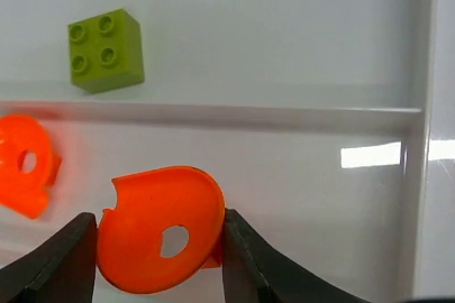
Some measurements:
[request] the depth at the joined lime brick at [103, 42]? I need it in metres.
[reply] 0.211 m.
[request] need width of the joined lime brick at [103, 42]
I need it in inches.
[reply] 1.4 in.
